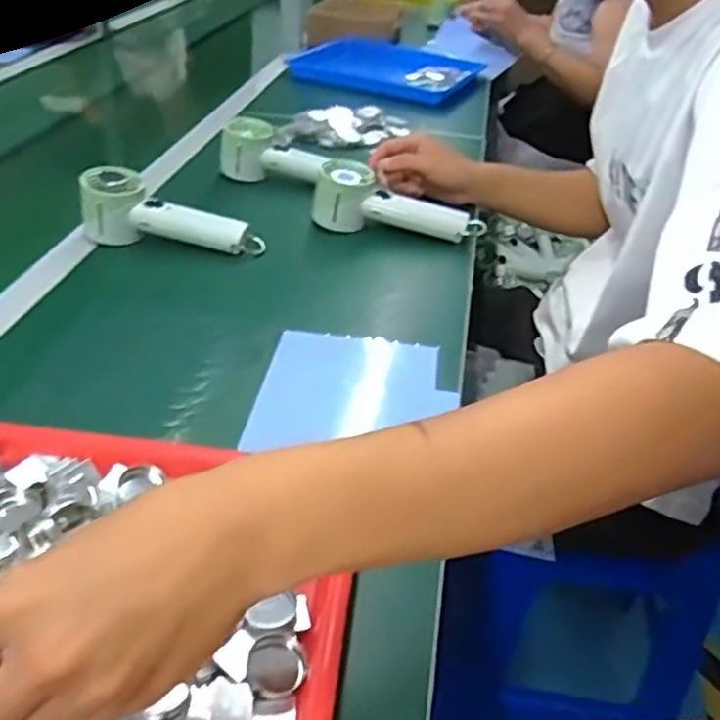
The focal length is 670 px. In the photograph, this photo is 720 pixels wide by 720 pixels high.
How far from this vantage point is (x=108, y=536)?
0.24 metres

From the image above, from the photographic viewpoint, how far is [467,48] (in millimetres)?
1626

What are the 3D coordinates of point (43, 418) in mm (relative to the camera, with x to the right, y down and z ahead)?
(-315, 58, 668)

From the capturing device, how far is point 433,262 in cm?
78.8

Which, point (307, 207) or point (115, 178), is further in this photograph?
point (307, 207)

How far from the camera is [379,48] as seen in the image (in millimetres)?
1347

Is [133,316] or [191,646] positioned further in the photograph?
[133,316]

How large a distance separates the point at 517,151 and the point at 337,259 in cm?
108.4

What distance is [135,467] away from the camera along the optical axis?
1.424 ft

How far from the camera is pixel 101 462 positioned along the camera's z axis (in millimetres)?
449

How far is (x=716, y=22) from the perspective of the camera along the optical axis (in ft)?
1.56

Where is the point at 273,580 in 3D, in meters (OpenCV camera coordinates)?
(-0.035, 0.090, 0.273)

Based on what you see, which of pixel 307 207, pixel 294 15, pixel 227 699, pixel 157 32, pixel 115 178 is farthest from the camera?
pixel 157 32

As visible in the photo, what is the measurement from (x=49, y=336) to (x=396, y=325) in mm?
384

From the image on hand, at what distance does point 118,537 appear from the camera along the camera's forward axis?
0.25 metres

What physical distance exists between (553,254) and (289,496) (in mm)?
1442

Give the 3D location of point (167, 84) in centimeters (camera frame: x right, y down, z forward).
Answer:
(-75.6, -108.3, 263.8)

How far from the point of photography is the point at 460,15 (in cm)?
166.6

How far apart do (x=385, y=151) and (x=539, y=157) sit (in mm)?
918

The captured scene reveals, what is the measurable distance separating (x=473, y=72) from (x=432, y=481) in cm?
122.4

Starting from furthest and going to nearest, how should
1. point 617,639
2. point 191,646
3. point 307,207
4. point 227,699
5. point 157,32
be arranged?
point 157,32 > point 617,639 > point 307,207 > point 227,699 > point 191,646

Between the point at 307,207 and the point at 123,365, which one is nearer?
the point at 123,365

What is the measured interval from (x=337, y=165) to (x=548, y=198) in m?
0.28
